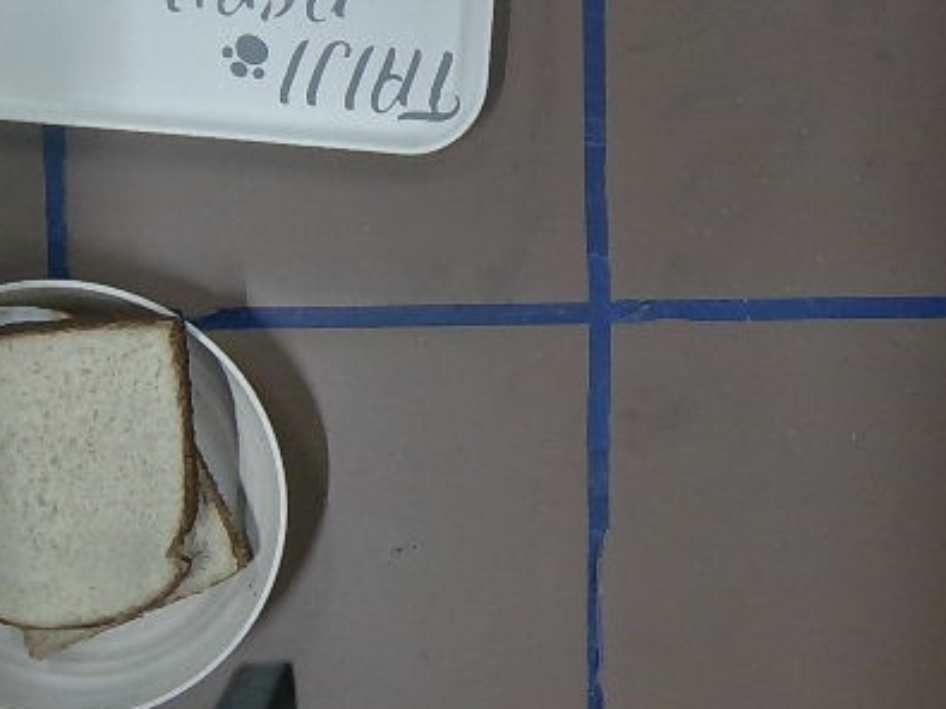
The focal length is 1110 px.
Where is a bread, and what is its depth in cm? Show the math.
Position in the image: (58, 434)
Opposite edges: (40, 324), (78, 625)
Span in pixels = sqrt((78 - 40)^2 + (625 - 324)^2) = 303 px
True span ≈ 13.6 cm
Distance from the camera = focal length * true span / span in pixels = 1110 * 13.6 / 303 = 49.8 cm
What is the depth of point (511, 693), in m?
0.52
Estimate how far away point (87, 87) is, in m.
0.50
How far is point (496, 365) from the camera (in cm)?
51.1
